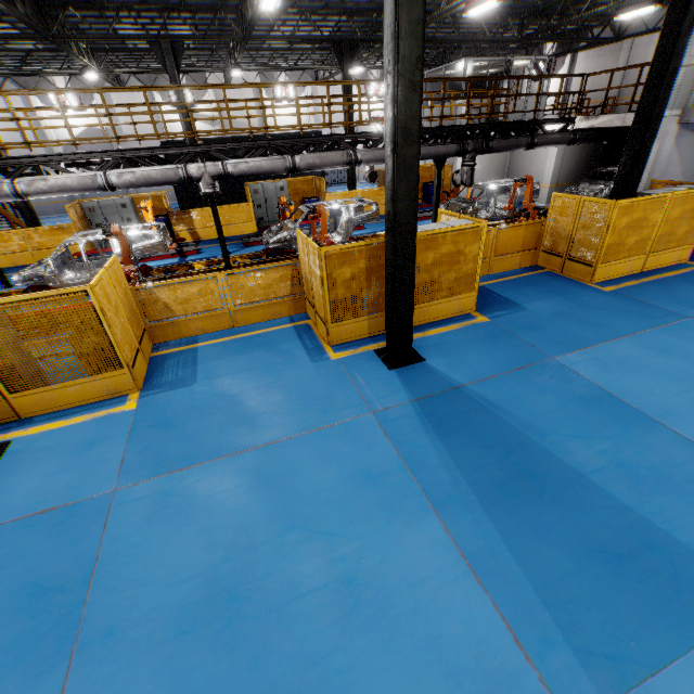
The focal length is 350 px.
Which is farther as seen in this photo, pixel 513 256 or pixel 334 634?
pixel 513 256

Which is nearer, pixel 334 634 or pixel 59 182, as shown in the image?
pixel 334 634

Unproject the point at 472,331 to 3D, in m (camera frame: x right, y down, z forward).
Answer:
(2.95, -0.37, 8.18)

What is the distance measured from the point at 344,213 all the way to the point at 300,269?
552 centimetres

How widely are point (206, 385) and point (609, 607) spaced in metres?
6.73

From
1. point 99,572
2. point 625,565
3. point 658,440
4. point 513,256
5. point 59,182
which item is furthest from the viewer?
point 513,256

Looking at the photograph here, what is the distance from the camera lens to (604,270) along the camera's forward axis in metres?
10.1

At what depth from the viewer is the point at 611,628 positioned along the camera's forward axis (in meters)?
3.27

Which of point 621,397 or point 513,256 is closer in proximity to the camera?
point 621,397

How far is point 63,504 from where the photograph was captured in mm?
4809

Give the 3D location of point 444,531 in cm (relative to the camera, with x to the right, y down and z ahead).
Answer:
(116, 221, 415)

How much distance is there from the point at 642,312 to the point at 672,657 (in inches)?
305

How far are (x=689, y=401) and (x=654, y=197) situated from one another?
23.1 ft

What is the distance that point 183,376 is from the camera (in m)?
7.31

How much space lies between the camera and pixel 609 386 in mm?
6199

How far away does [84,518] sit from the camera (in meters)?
4.60

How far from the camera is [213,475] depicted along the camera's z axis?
5.07 metres

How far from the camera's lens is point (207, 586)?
3.81 metres

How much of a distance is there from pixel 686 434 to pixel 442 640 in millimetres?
4808

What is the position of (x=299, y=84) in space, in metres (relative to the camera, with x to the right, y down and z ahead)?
(-1.37, -7.61, 10.05)

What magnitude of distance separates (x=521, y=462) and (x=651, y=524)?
1.46 metres

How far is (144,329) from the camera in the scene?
27.2ft

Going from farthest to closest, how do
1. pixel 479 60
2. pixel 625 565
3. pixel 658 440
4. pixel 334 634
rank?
1. pixel 479 60
2. pixel 658 440
3. pixel 625 565
4. pixel 334 634
